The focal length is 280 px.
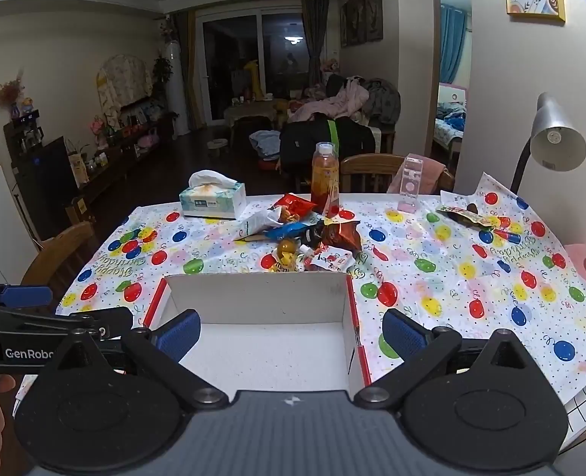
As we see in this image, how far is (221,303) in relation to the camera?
42.4cm

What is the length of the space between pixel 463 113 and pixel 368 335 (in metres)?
4.30

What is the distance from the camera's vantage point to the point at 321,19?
3.66 metres

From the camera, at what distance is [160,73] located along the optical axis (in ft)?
11.94

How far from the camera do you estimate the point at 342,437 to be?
4.3 centimetres

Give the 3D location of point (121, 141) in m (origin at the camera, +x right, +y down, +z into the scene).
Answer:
(-2.117, -1.216, 2.909)

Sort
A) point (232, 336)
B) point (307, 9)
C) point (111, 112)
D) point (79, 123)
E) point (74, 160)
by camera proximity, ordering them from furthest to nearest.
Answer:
point (307, 9) > point (111, 112) > point (79, 123) > point (74, 160) > point (232, 336)

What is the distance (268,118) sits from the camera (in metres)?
3.35

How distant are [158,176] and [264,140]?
129.6cm

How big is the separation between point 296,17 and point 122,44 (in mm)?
2824

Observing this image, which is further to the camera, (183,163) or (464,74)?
(464,74)

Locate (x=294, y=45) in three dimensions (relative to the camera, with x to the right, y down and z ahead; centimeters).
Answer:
(3.1, -330.0, 405.5)

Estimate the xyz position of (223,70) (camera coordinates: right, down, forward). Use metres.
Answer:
(-1.227, -2.976, 4.298)

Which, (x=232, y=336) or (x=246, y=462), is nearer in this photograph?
(x=246, y=462)

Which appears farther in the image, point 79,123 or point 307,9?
point 307,9

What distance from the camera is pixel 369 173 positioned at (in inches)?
41.43

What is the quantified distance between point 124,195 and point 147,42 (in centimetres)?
288.9

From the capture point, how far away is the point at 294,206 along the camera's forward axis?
66.5 centimetres

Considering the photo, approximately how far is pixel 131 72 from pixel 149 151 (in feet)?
3.99

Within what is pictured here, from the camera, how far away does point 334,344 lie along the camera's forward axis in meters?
0.41

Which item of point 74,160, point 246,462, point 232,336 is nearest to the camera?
point 246,462

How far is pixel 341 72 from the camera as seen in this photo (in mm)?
3913

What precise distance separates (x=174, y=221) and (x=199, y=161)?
2752mm
